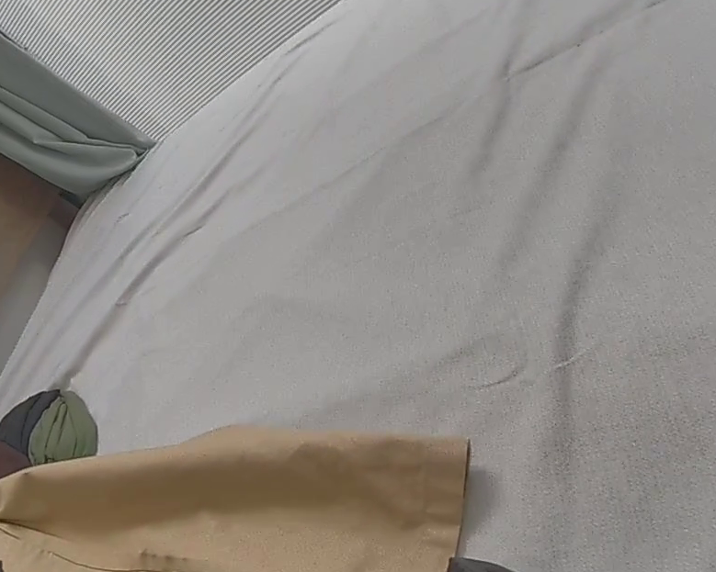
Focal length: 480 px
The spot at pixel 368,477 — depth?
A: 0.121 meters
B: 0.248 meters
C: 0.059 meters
B
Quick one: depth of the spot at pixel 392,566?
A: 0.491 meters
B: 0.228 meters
B
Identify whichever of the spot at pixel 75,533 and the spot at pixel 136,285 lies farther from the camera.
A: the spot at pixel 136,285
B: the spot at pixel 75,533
A
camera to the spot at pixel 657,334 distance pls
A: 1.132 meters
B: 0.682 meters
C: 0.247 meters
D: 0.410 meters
C
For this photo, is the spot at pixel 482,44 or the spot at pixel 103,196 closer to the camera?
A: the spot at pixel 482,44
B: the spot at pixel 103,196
A
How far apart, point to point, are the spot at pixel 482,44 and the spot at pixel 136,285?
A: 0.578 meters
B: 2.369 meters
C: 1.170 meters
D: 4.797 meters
A
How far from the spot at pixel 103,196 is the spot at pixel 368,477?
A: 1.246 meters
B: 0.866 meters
A
